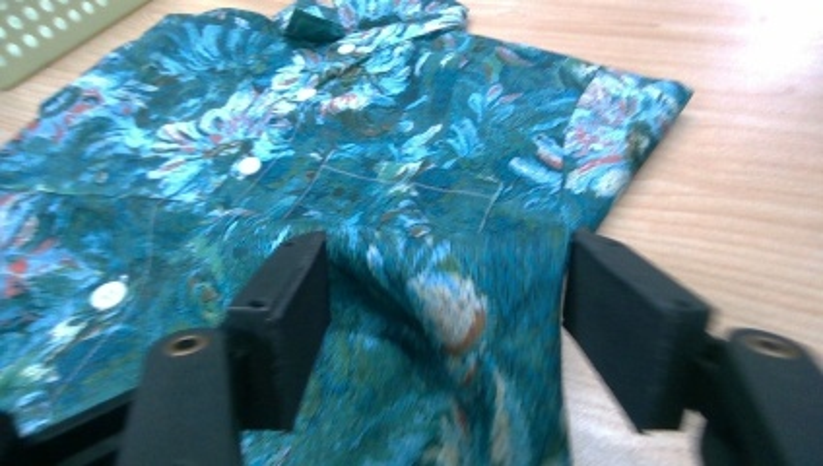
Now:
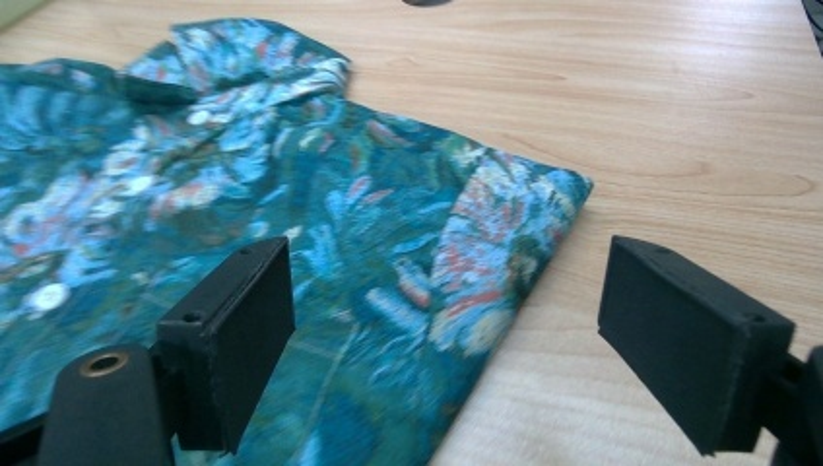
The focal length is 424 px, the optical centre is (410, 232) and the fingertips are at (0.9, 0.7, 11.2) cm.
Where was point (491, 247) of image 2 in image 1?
[611, 128]
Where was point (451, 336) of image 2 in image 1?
[583, 184]
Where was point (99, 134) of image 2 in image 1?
[266, 60]
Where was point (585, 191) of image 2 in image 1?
[687, 95]
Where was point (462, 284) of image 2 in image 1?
[590, 151]
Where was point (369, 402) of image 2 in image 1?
[526, 219]
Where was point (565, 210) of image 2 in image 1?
[671, 107]
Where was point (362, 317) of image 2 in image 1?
[505, 178]
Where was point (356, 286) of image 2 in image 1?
[498, 157]
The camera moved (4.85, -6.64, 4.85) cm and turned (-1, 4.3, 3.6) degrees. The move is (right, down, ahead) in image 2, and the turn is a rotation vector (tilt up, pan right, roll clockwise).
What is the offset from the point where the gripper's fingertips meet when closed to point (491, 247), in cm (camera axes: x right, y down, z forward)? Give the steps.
Match in image 1: (611, 128)
Lens distortion: small
Without the rotation = (611, 128) rotated by (1, -4.3, -3.6) degrees = (567, 112)
Shift in y = 112 − 247 = -135 px
Pixels from centre = 112 − 232 = -120 px
Depth = (focal length × move down − pixels from centre × move ahead) ÷ shift = (424 × (-6.64) − (-120) × 4.85) ÷ (-135) = (-2815.36 − (-582)) ÷ (-135) = -2233.36 ÷ (-135) = 16.5 cm
Right of the camera = (x − centre x) × depth ÷ focal length = (491 − 410) × 16.5 ÷ 424 = 3.2 cm
Down from the camera = (y − centre y) × depth ÷ focal length = (247 − 232) × 16.5 ÷ 424 = 0.6 cm
Offset = (right, down, depth) − fingertips = (3.2, 0.6, 16.5) − (0.9, 0.7, 11.2) = (2.3, -0.1, 5.3) cm
Between the fingers? no
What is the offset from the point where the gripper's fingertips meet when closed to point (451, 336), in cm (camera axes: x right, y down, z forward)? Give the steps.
Match in image 1: (583, 184)
Lens distortion: small
Without the rotation = (583, 184) rotated by (1, -4.3, -3.6) degrees = (544, 168)
Shift in y = 168 − 336 = -168 px
Pixels from centre = 168 − 232 = -64 px
Depth = (focal length × move down − pixels from centre × move ahead) ÷ shift = (424 × (-6.64) − (-64) × 4.85) ÷ (-168) = (-2815.36 − (-310.4)) ÷ (-168) = -2504.96 ÷ (-168) = 14.9 cm
Right of the camera = (x − centre x) × depth ÷ focal length = (451 − 410) × 14.9 ÷ 424 = 1.4 cm
Down from the camera = (y − centre y) × depth ÷ focal length = (336 − 232) × 14.9 ÷ 424 = 3.7 cm
Offset = (right, down, depth) − fingertips = (1.4, 3.7, 14.9) − (0.9, 0.7, 11.2) = (0.5, 3.0, 3.7) cm
Between the fingers? no
